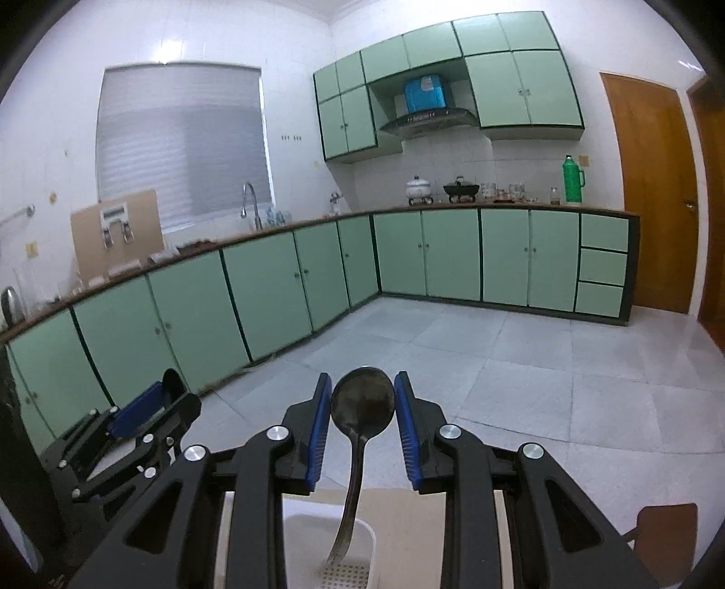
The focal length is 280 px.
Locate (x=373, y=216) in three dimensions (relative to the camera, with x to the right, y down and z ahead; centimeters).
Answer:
(8.4, -77.2, 224.9)

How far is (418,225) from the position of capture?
2031mm

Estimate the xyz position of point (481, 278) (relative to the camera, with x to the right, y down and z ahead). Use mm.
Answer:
(859, -220, 1879)

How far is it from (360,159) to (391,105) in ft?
2.17

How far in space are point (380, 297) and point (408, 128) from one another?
1.52 metres

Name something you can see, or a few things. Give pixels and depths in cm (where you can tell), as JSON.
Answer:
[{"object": "brown chair seat", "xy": [667, 524]}, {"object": "white container", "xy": [358, 535], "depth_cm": 14.0}, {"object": "grey tiled floor", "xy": [521, 372], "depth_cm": 116.9}, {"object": "metal spoon", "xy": [362, 405], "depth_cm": 11.0}]

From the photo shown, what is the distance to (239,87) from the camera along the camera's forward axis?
1547 mm

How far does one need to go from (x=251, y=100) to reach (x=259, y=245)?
4.626ft

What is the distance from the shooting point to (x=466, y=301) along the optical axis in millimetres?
2027

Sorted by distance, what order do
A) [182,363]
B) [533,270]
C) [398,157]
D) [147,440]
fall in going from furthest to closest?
[398,157]
[533,270]
[182,363]
[147,440]

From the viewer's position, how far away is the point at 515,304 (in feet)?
5.84

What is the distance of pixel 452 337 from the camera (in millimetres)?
1624

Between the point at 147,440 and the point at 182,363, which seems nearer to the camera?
the point at 147,440

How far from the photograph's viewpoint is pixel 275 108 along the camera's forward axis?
1877 mm

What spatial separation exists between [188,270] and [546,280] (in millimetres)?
2127

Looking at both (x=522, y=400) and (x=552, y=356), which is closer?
(x=522, y=400)

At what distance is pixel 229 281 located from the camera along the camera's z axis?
4.430 ft

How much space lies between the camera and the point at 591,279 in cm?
135.2
